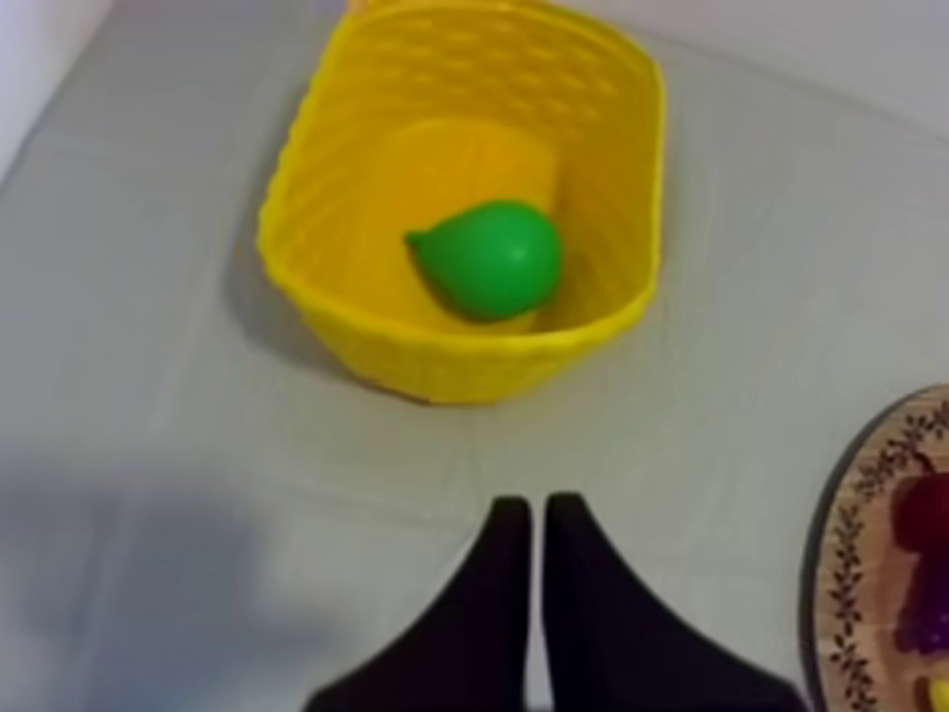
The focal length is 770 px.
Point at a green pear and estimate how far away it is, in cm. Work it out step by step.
Location: (492, 257)
Endpoints: (431, 288), (558, 237)
Size in pixels = √((558 − 431)² + (288 − 237)²) = 137 px
True size ≈ 8.2 cm
Depth = focal length × true size ÷ size in pixels = 770 × 8.2 ÷ 137 = 46.1 cm
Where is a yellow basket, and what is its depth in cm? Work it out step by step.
Location: (625, 219)
Endpoints: (263, 202), (659, 202)
Size in pixels = 659 − 263 = 396 px
True size ≈ 19.6 cm
Depth = focal length × true size ÷ size in pixels = 770 × 19.6 ÷ 396 = 38.1 cm
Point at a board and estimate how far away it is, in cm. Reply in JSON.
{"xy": [848, 597], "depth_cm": 42.7}
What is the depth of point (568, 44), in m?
0.44
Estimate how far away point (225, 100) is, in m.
0.51
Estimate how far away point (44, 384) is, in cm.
41.5
